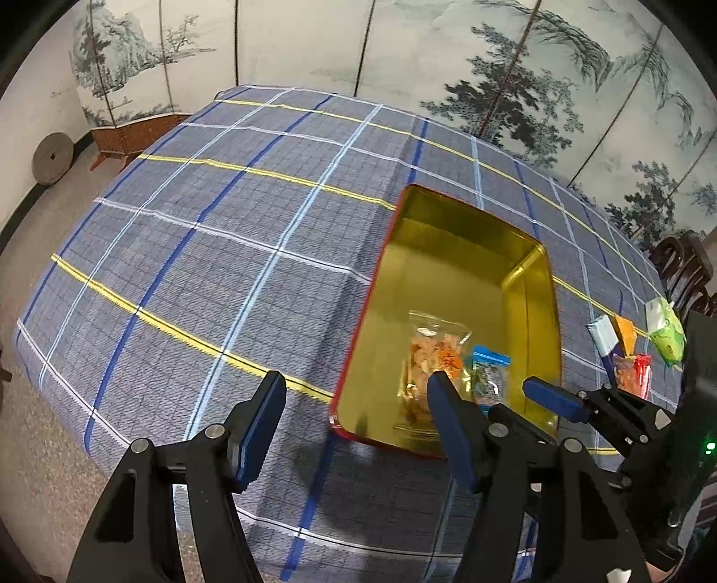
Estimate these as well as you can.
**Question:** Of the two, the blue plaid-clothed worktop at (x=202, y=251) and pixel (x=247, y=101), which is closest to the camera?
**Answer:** Pretty sure it's the blue plaid-clothed worktop at (x=202, y=251).

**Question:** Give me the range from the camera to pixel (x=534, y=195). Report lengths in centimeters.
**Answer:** About 40.4 centimeters.

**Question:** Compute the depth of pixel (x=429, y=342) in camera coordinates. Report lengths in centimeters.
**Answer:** It's 21.1 centimeters away.

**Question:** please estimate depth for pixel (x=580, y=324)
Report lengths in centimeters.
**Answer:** Roughly 27.6 centimeters from the viewpoint.

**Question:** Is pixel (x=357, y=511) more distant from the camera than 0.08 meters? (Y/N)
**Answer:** Y

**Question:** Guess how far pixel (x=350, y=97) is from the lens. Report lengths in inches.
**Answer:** It's roughly 18.5 inches from the lens.

